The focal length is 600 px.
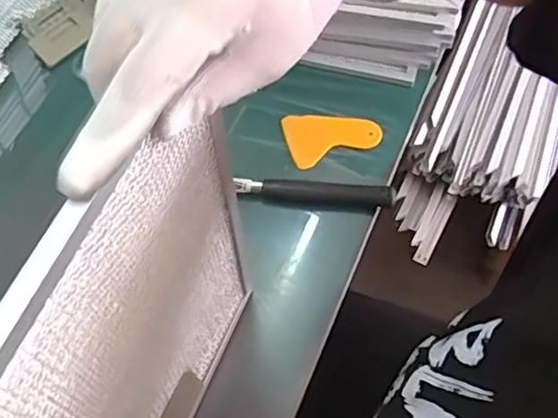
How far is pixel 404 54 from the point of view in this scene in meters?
0.68

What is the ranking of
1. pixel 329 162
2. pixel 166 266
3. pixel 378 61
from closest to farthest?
pixel 166 266 < pixel 378 61 < pixel 329 162

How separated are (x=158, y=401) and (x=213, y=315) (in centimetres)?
8.4

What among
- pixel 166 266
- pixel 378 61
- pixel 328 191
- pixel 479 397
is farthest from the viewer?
pixel 378 61

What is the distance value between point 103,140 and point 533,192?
68.4 cm

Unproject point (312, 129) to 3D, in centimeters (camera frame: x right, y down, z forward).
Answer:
(3.7, -8.8, 66.7)

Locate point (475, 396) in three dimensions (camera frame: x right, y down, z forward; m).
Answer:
(0.095, 0.091, 0.301)

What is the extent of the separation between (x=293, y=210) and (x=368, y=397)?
331mm

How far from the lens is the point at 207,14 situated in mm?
221

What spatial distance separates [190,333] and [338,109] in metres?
0.38

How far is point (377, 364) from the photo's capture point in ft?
2.68

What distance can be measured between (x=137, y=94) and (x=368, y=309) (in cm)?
64.7

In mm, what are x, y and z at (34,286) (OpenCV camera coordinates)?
(-87, 28, 214)

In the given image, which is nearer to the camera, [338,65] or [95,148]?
[95,148]

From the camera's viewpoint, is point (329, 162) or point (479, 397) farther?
point (329, 162)

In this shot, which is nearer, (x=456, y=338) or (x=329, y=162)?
(x=456, y=338)

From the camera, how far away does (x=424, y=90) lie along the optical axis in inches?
28.51

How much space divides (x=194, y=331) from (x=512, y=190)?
0.48 m

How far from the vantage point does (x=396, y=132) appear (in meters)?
0.78

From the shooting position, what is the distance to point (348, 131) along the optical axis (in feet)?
2.17

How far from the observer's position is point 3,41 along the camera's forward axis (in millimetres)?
719

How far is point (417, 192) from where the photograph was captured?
0.81 meters

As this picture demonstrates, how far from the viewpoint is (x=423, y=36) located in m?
0.66
